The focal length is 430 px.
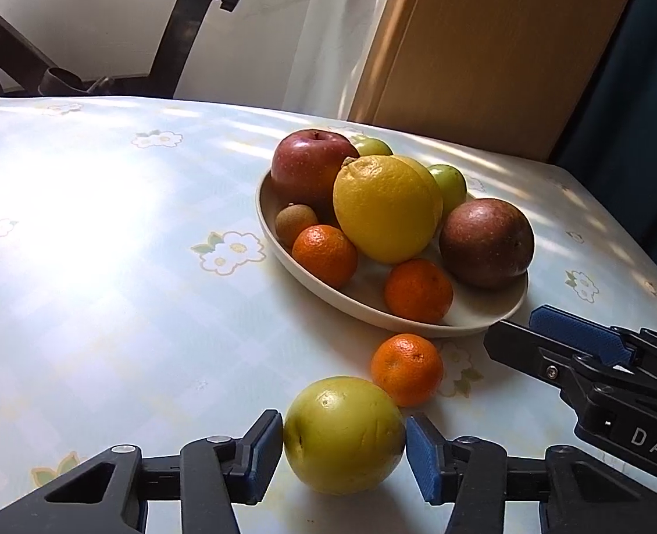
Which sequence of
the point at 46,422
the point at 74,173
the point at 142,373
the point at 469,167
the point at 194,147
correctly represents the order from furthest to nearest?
the point at 469,167
the point at 194,147
the point at 74,173
the point at 142,373
the point at 46,422

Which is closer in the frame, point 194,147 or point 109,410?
point 109,410

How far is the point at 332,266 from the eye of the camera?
239 millimetres

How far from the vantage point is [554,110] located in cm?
56.1

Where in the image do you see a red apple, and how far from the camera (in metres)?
(312, 171), 0.265 metres

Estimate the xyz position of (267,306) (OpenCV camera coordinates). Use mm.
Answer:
(-34, 22, 241)

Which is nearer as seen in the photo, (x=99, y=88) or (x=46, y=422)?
(x=46, y=422)

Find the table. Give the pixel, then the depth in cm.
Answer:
(59,272), 21.8 cm

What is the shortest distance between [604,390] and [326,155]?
20.5 cm

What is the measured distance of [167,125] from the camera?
1.247ft

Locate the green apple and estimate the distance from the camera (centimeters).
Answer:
[343,434], 13.2 centimeters

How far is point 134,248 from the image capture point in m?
0.25

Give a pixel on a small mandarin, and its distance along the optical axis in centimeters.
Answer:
[406,369], 19.6 centimeters

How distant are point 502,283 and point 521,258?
0.072 ft

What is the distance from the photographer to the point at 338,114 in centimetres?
67.7

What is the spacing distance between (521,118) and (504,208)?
15.29 inches

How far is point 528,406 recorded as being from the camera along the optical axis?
0.757ft

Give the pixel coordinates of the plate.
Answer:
(489,315)

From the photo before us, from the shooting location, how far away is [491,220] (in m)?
0.26

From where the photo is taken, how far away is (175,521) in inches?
5.48

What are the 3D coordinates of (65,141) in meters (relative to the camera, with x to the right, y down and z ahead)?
(-0.233, -0.118, 0.326)

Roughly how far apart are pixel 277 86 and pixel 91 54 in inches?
19.32
